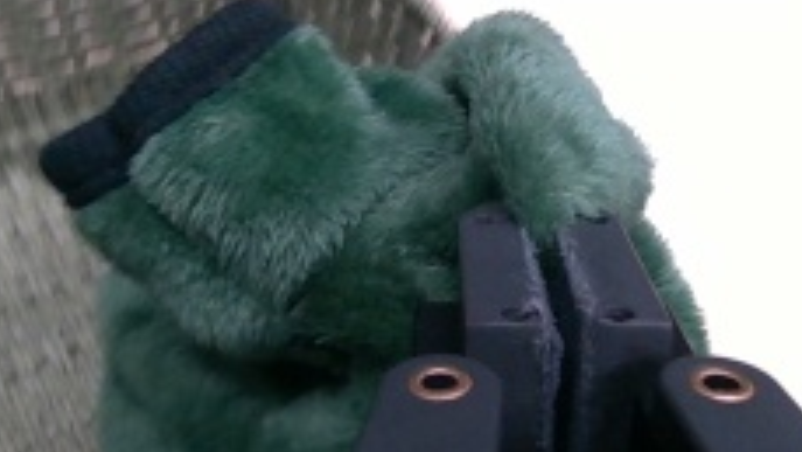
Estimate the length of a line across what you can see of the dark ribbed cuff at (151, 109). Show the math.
True size ≈ 4.8 cm
Endpoints: (58, 185), (279, 7)
Apparent size = √((279 − 58)² + (185 − 7)²) = 284 px
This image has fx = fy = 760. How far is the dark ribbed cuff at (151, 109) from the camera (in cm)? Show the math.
Distance = focal length × true size / apparent size = 760 × 4.8 / 284 = 12.8 cm
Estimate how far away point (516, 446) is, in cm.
8.2
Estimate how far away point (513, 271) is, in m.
0.091
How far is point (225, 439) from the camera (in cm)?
12.4
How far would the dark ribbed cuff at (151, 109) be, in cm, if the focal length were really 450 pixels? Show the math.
Distance = focal length × true size / apparent size = 450 × 4.8 / 284 = 7.6 cm
